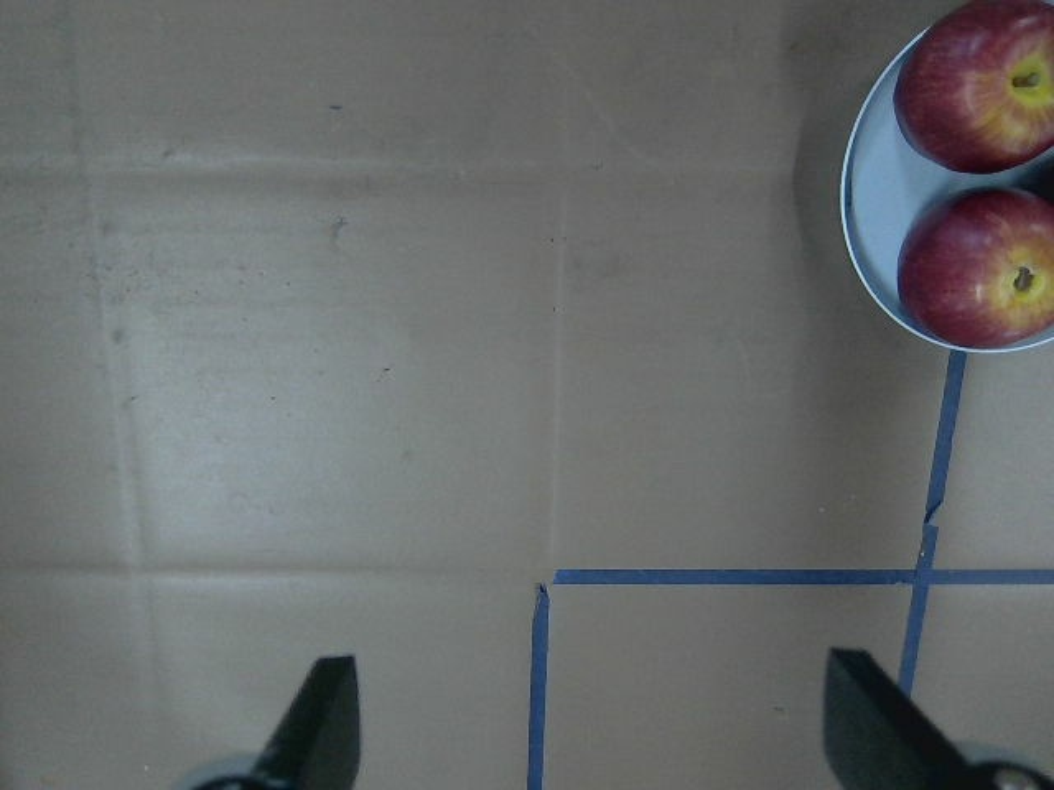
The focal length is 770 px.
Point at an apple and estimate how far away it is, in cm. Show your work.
Location: (975, 275)
Edge pixels: (975, 191), (975, 348)
Size in pixels = 348 - 191 = 157 px
Real size ≈ 7.7 cm
Distance = focal length * real size / size in pixels = 770 * 7.7 / 157 = 37.8 cm
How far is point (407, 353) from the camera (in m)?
0.433
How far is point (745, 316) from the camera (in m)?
0.433
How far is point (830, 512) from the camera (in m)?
0.464
